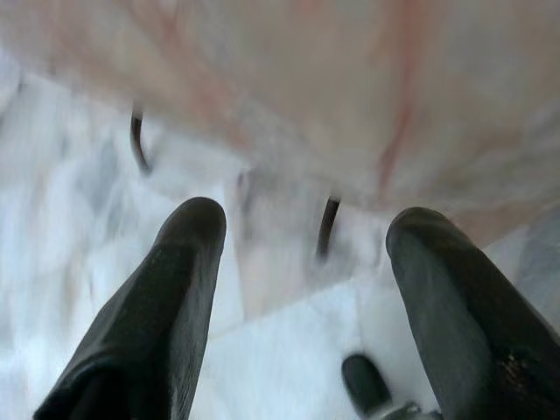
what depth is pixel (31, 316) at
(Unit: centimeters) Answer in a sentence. In this image, the depth of pixel (31, 316) is roughly 84 cm.
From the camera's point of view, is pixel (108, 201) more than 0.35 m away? Yes.
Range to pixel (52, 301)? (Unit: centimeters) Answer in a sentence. Along the camera's viewing axis, pixel (52, 301) is 84 cm out.
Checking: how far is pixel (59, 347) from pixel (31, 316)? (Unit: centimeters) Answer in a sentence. Pixel (31, 316) lies at a distance from pixel (59, 347) of about 11 cm.
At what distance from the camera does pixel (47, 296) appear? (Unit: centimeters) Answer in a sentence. Along the camera's viewing axis, pixel (47, 296) is 84 cm out.
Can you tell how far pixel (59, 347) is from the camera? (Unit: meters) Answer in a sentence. In this image, the depth of pixel (59, 347) is roughly 0.81 m.
